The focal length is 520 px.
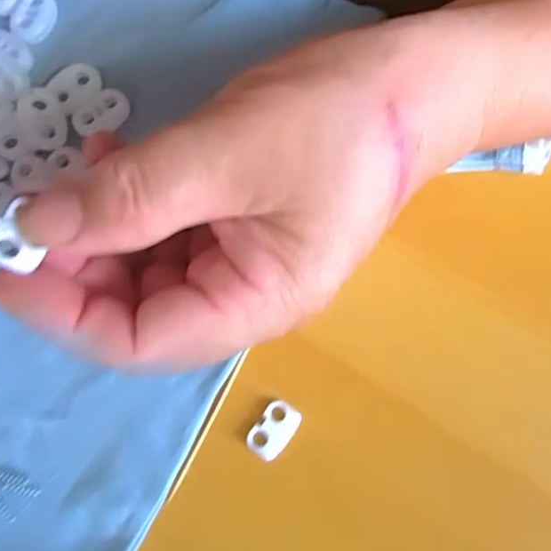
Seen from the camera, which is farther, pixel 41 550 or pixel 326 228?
pixel 41 550

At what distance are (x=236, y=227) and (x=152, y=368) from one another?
7.5 centimetres

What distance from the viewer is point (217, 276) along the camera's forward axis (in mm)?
126

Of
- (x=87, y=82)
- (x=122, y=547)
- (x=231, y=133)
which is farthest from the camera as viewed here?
(x=87, y=82)

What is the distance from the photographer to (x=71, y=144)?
19.6 cm

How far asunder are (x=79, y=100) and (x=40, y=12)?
0.044 meters

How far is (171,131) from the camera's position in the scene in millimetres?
120

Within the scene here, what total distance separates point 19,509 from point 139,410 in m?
0.049

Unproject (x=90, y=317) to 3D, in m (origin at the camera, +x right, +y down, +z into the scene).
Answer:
(-0.045, 0.010, 0.126)

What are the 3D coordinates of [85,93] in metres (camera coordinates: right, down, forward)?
(-0.072, -0.069, 0.200)

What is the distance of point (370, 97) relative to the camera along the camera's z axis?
12.0 cm

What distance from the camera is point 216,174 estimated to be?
120 mm

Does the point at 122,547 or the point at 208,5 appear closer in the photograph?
the point at 122,547

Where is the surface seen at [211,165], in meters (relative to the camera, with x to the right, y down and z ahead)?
(-0.015, -0.025, 0.119)

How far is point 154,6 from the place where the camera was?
0.212 metres

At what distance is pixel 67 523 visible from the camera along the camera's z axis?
0.556 feet

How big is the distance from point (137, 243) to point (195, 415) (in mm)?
72

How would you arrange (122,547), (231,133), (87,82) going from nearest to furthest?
(231,133) → (122,547) → (87,82)

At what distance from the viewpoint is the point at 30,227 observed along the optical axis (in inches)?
5.08

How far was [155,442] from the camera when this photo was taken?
17.3cm

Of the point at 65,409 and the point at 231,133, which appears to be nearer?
the point at 231,133

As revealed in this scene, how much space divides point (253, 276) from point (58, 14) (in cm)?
16.0

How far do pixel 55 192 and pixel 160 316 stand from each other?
0.132 feet
